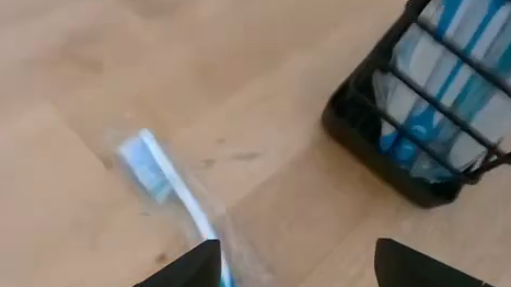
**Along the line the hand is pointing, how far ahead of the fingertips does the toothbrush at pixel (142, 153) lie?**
Along where the gripper points, the separation between its tips and the toothbrush at pixel (142, 153) is 6.4 cm.

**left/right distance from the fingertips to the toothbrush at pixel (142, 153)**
Seen from the wrist camera, the toothbrush at pixel (142, 153) is offset from the fingertips by 6.7 cm left.

